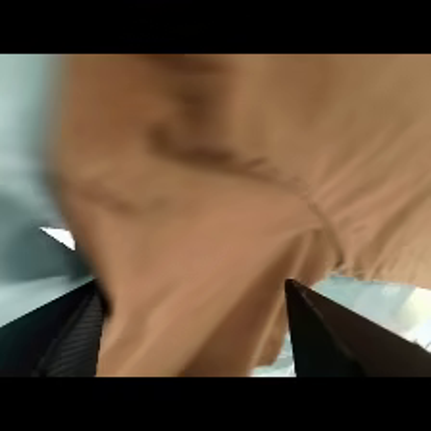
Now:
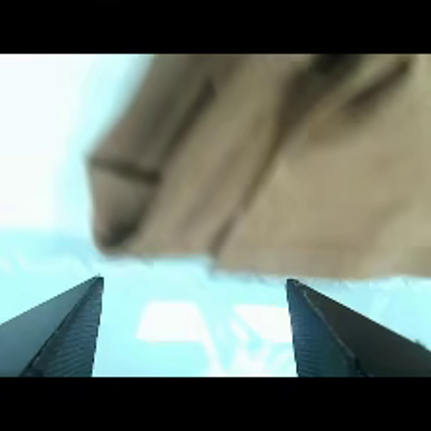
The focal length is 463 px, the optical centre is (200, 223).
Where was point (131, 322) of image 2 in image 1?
out of view
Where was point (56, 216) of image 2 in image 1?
out of view
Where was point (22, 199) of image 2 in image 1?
out of view
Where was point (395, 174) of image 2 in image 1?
out of view
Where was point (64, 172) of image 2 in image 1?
out of view
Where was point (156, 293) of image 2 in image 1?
out of view
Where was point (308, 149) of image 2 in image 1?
out of view
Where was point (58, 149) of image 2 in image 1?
out of view
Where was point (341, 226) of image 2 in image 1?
out of view
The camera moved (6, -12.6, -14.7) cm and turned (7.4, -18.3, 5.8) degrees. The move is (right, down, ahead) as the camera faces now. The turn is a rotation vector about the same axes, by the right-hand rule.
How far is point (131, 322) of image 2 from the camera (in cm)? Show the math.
In image 1: out of view, so can't triangulate
Estimated depth ~ 26.4 cm
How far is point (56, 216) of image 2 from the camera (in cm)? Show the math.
In image 1: out of view, so can't triangulate
Estimated depth ~ 21.9 cm
